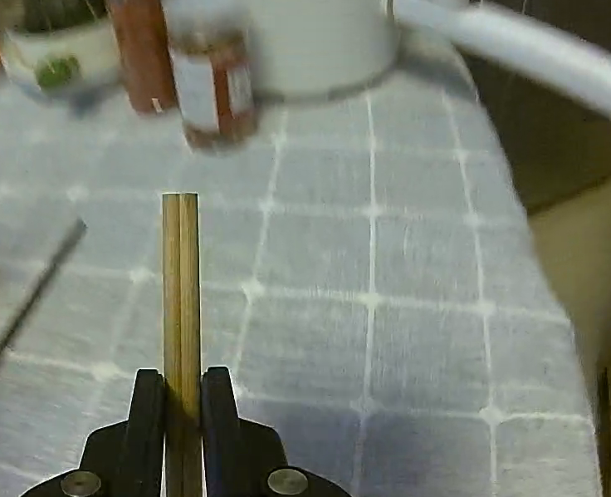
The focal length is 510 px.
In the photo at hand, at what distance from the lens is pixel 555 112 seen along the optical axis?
2.150 feet

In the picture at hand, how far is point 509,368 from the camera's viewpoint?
273 millimetres

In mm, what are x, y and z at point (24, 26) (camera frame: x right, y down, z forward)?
(-260, -220, 406)

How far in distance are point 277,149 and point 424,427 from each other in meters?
0.236

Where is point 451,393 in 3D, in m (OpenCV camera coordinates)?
(0.082, 0.077, 0.264)

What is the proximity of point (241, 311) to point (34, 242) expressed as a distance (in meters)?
0.161

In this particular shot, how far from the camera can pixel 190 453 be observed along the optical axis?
11.1cm

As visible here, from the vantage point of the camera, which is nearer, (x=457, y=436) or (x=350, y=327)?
(x=457, y=436)

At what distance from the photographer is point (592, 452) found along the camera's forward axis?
0.782 ft

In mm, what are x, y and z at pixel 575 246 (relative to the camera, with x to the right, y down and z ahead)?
(455, -4, 768)

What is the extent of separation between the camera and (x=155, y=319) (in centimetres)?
29.0

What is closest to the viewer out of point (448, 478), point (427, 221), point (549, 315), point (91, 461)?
point (91, 461)

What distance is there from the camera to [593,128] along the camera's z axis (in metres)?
0.730

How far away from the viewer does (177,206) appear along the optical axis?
4.90 inches

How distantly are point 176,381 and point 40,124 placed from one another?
401mm

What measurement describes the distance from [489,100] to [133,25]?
0.425 meters

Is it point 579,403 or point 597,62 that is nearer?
point 579,403

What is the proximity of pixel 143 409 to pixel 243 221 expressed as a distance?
0.822ft

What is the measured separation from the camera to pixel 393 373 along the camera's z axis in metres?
0.272

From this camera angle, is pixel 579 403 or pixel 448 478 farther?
pixel 579 403

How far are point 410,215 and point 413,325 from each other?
87 millimetres

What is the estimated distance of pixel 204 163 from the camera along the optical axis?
38.1 cm

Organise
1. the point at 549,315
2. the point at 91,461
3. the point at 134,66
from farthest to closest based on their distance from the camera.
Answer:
the point at 134,66
the point at 549,315
the point at 91,461
